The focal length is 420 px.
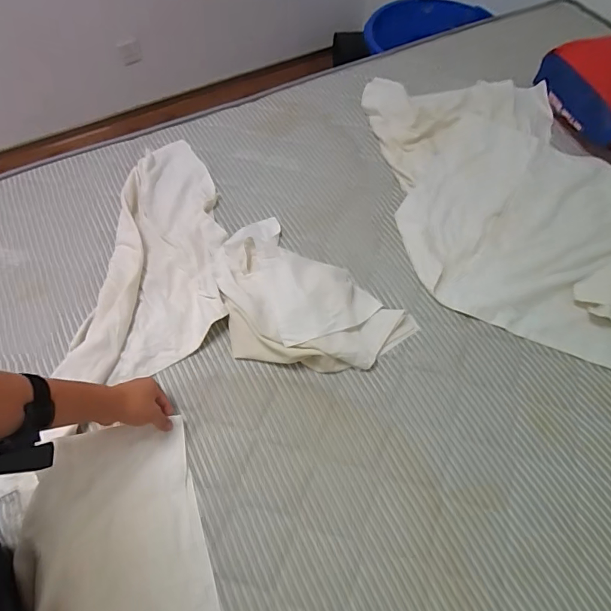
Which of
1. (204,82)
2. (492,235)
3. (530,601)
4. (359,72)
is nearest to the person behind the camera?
(530,601)

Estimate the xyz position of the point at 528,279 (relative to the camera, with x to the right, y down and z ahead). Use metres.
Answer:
(0.453, -0.053, 0.859)

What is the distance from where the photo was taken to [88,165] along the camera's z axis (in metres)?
0.983

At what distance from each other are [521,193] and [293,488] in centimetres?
78.7

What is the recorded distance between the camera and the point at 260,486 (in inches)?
26.74

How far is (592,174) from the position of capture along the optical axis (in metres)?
0.949

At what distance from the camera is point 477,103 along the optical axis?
1060 mm

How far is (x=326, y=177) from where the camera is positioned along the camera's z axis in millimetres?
987

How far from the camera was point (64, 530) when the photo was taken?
55.0cm

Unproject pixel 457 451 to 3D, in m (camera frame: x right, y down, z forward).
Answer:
(0.253, 0.243, 0.703)

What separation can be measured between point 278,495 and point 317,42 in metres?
2.127

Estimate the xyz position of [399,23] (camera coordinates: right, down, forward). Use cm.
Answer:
(34.6, -104.1, 156.2)

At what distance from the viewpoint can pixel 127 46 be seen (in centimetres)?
170.5

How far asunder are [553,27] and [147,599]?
1.500 metres

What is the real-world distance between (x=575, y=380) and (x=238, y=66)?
73.98 inches

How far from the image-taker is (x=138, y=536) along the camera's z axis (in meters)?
0.598

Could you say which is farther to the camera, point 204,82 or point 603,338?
point 204,82

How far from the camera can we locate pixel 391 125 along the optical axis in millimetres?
1029

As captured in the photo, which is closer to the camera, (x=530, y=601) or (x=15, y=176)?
(x=530, y=601)

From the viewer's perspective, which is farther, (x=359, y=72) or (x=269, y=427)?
(x=359, y=72)

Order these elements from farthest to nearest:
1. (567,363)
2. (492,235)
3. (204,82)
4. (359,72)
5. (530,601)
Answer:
1. (204,82)
2. (359,72)
3. (492,235)
4. (567,363)
5. (530,601)

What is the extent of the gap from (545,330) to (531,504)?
32.3cm

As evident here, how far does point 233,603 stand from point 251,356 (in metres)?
0.362
